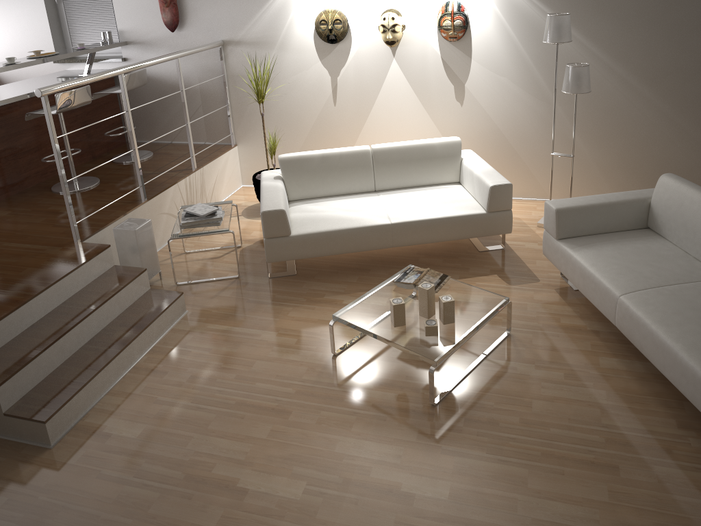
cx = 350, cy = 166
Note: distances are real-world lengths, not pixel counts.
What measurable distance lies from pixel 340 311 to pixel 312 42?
292 cm

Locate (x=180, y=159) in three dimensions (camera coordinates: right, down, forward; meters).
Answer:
(-1.63, -0.07, 5.74)

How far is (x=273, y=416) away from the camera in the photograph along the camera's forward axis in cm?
298

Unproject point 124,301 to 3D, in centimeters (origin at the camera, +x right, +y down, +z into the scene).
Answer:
(-141, 83, 373)

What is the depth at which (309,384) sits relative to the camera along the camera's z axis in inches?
125

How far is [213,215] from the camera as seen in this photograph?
169 inches

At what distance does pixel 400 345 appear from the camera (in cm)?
304

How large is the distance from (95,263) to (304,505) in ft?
7.00

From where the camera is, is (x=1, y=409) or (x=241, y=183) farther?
(x=241, y=183)

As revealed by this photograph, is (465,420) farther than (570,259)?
No

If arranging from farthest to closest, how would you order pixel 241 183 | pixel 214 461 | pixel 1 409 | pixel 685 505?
pixel 241 183
pixel 1 409
pixel 214 461
pixel 685 505

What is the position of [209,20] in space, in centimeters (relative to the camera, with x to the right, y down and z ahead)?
(-136, -140, 576)

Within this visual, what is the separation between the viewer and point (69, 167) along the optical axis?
16.8 ft

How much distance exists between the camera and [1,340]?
10.4ft

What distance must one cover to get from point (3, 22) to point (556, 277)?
614cm

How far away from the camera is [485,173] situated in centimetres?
442

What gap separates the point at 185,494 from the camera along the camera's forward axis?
8.39 feet

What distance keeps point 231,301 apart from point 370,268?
1.02 meters

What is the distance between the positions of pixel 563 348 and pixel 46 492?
2644mm

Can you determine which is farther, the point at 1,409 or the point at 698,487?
the point at 1,409

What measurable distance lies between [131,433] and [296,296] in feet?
4.57

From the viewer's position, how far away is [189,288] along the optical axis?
425 centimetres

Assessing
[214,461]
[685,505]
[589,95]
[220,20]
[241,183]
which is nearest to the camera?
[685,505]
